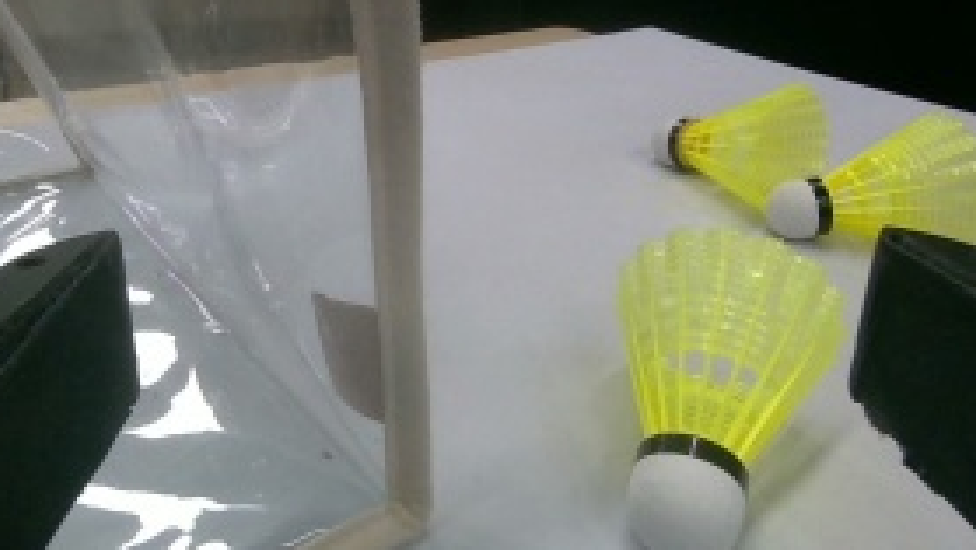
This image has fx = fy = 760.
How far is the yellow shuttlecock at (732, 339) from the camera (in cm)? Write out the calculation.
Physical size: about 7.9 cm
Edge pixels: (729, 231), (740, 532)
Size in pixels = sqrt((740 - 729)^2 + (532 - 231)^2) = 301 px
Distance from the camera = focal length * physical size / size in pixels = 760 * 7.9 / 301 = 19.9 cm
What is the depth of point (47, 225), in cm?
30.2
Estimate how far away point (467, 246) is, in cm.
31.7
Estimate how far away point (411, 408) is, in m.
0.172
